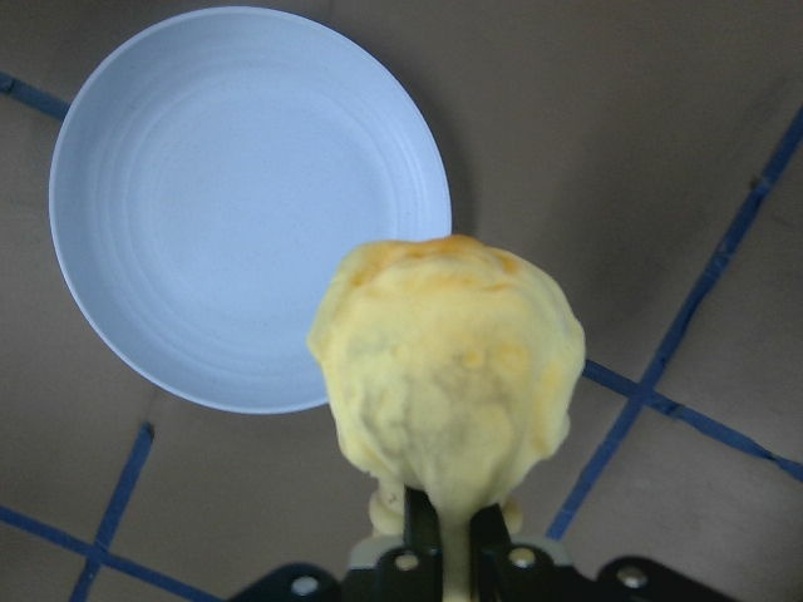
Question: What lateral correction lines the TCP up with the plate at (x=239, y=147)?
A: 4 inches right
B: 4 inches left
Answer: B

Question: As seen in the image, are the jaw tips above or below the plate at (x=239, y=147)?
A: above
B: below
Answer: B

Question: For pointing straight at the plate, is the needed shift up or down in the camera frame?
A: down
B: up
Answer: B

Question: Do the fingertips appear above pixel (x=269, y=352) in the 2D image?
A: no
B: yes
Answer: A

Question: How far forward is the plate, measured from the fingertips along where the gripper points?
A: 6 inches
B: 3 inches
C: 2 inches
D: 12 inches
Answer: A

